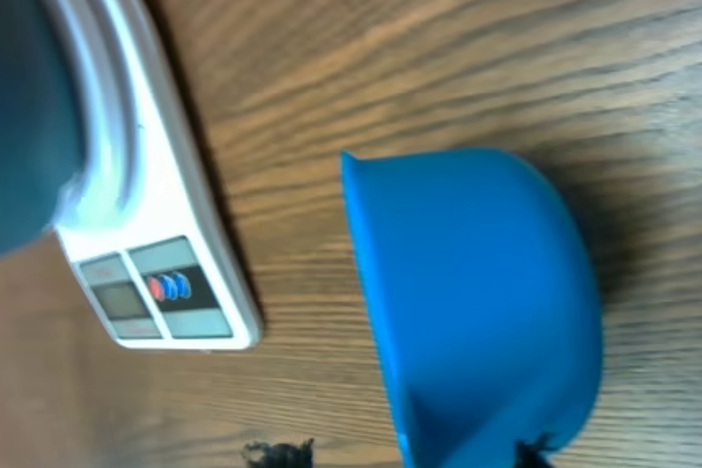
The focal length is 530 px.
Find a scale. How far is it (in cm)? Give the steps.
Pixel: (150, 256)
Opposite edges: (64, 196), (196, 149)
Size in the image = √((196 − 64)² + (196 − 149)²) = 140 px
True size ≈ 6.4 cm
Distance = focal length × true size / size in the image = 530 × 6.4 / 140 = 24.2 cm
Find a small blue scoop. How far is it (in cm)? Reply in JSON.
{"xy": [479, 289], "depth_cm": 10.4}
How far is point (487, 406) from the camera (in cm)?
10.4
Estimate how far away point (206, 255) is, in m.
0.242
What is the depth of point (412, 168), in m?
0.119
